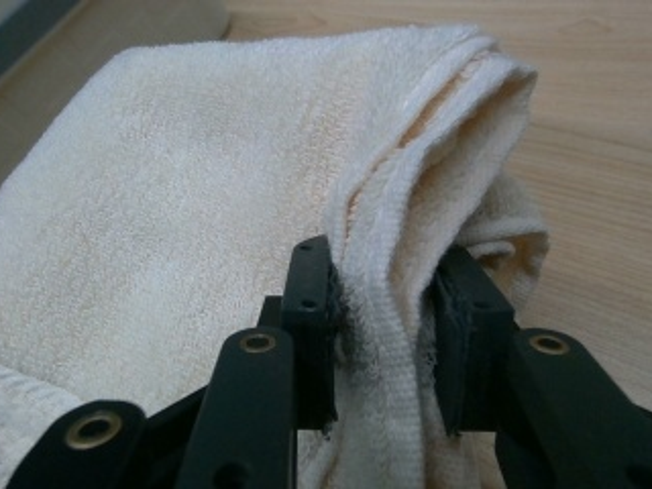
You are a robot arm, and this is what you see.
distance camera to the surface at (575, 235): 15.0 centimetres
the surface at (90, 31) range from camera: 22.6 centimetres
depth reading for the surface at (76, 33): 22.1 centimetres
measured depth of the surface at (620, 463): 4.5 centimetres
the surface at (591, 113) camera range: 17.3 centimetres
